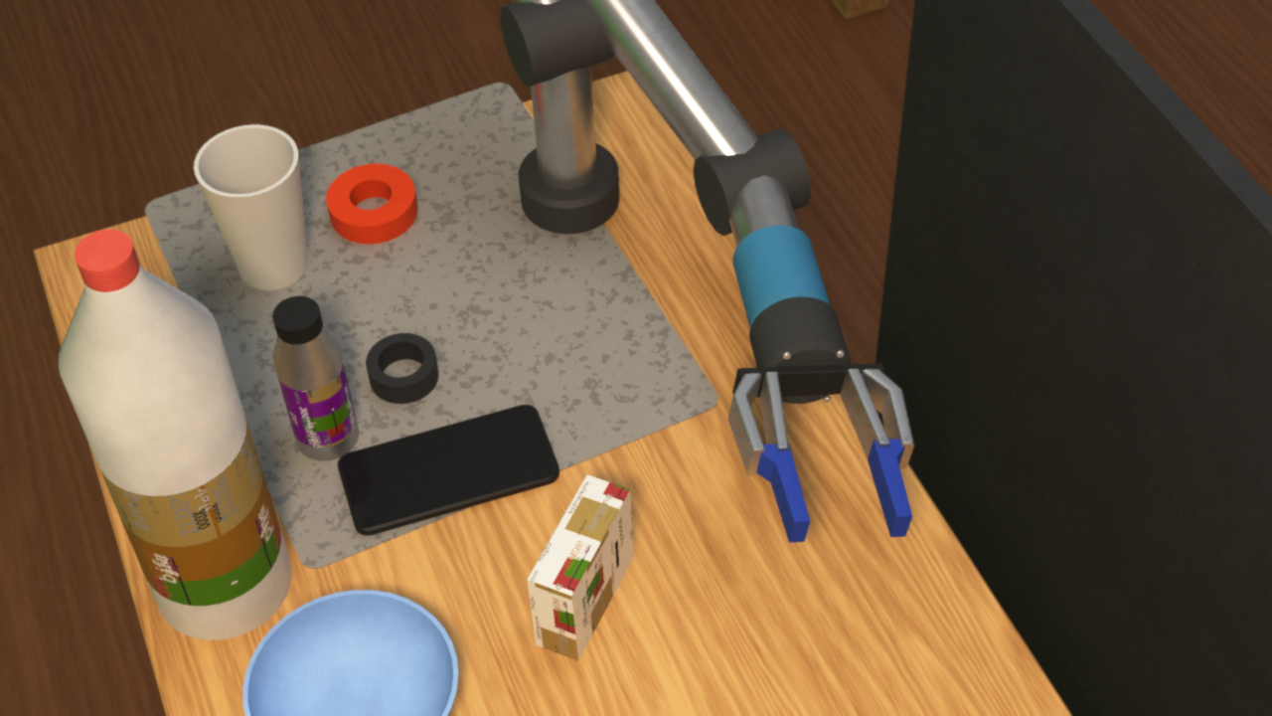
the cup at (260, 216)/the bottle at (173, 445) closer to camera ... The bottle.
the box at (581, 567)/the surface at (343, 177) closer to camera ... The box at (581, 567).
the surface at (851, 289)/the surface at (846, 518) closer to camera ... The surface at (846, 518).
